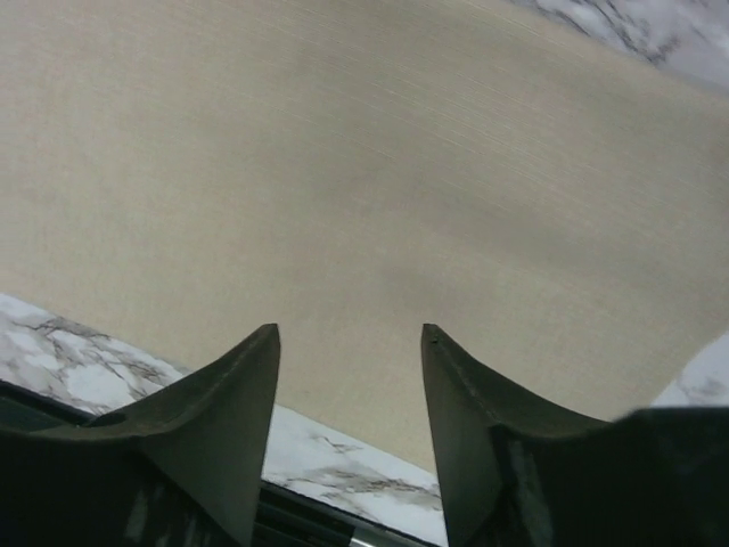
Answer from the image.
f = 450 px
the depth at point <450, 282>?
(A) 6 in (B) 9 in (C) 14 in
B
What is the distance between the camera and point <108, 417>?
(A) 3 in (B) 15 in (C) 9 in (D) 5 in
A
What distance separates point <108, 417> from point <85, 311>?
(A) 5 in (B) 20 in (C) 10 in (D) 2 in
C
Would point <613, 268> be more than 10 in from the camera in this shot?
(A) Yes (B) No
B
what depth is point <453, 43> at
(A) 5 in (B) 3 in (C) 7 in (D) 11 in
C
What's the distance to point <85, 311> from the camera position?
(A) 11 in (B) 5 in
A
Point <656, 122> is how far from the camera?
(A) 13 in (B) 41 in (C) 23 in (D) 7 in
D
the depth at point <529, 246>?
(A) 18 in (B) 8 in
B
